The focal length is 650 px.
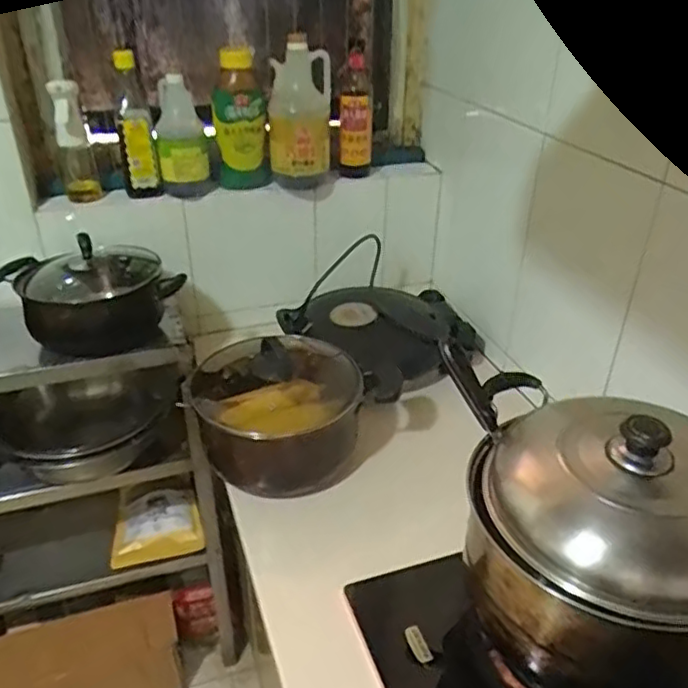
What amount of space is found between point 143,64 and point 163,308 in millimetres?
402

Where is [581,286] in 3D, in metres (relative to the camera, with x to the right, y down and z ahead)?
(0.345, -0.084, 0.946)

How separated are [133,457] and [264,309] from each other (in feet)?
1.25

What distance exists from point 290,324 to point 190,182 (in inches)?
11.77

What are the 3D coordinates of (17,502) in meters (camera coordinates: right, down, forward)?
(-0.539, 0.262, 1.074)

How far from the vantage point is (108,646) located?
4.090 feet

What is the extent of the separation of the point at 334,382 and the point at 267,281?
10.91 inches

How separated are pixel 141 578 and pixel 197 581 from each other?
0.533ft

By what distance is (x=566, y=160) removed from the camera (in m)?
0.91

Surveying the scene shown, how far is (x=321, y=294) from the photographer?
3.680ft

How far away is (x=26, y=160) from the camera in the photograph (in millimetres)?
1004

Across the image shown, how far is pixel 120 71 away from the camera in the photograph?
105.5 centimetres

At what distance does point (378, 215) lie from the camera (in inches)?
49.99

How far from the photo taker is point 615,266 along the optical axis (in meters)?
0.87

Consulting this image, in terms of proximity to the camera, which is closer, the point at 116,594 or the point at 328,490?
the point at 328,490

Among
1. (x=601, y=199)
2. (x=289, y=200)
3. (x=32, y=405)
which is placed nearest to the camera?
(x=601, y=199)

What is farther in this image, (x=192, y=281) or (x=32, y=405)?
(x=192, y=281)

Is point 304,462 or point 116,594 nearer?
point 304,462

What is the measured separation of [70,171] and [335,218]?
1.581 feet

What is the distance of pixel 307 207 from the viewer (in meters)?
1.21

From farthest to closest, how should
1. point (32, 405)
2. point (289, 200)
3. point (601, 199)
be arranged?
point (289, 200) > point (32, 405) > point (601, 199)

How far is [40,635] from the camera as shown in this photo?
1.19 meters

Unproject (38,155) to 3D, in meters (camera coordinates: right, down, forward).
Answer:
(-0.500, -0.309, 1.065)
